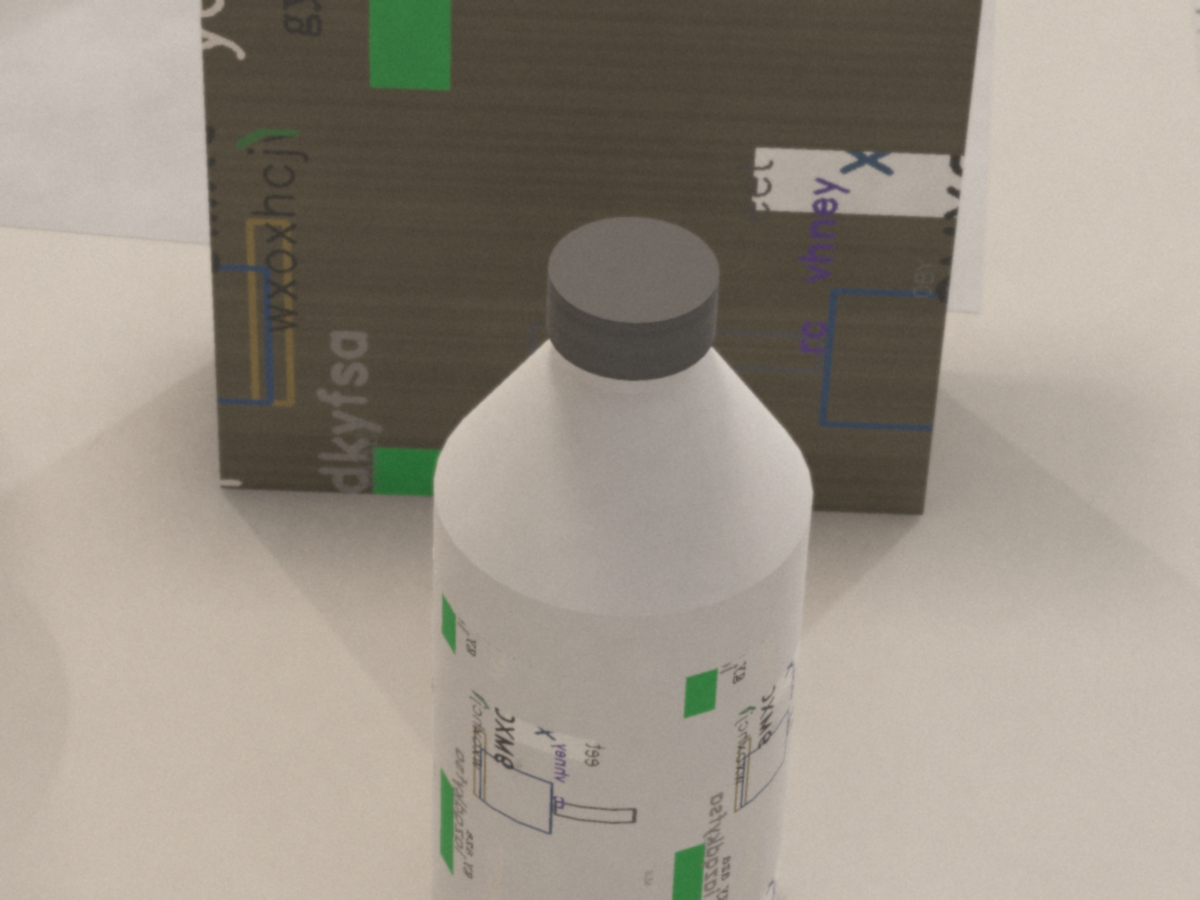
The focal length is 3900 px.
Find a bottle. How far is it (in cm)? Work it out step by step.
Pixel: (617, 599)
Edge pixels: (433, 557), (806, 561)
Apparent size = √((806 − 433)² + (561 − 557)²) = 373 px
Actual size ≈ 6.8 cm
Depth = focal length × actual size ÷ apparent size = 3900 × 6.8 ÷ 373 = 71.1 cm
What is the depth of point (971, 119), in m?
1.003
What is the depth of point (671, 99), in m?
0.812
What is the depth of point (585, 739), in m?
0.710
